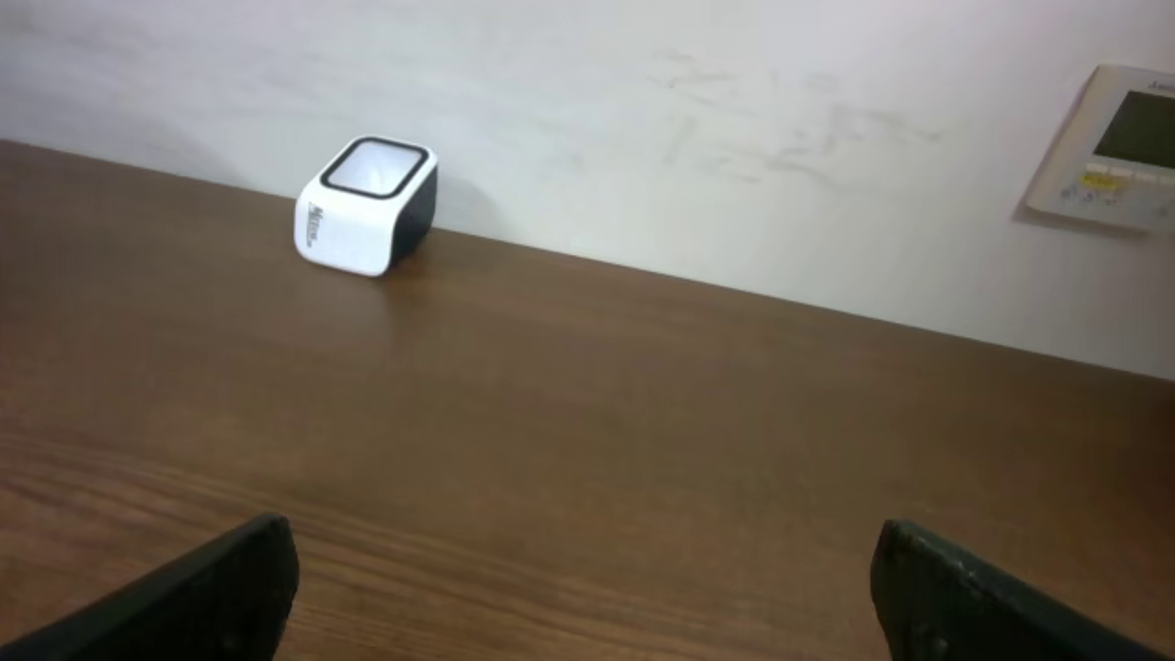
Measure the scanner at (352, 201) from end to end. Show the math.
True span ≈ 11.3 cm
Edges: (304, 191), (431, 219)
Apparent span = √((431 − 304)² + (219 − 191)²) = 130 px
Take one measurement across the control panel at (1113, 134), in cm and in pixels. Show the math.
True span ≈ 12.8 cm
Edges: (1099, 223), (1125, 68)
Apparent span = √((1125 − 1099)² + (223 − 68)²) = 157 px
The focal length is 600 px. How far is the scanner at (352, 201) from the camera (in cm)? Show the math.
Depth = focal length × true span / apparent span = 600 × 11.3 / 130 = 52.2 cm
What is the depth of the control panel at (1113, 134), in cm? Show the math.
Depth = focal length × true span / apparent span = 600 × 12.8 / 157 = 48.9 cm
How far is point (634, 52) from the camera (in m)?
0.531
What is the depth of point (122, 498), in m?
0.284
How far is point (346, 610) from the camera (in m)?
0.253
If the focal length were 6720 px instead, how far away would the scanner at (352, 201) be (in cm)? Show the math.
Depth = focal length × true span / apparent span = 6720 × 11.3 / 130 = 584.1 cm
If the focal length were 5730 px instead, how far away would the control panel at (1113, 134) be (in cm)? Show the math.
Depth = focal length × true span / apparent span = 5730 × 12.8 / 157 = 467.2 cm
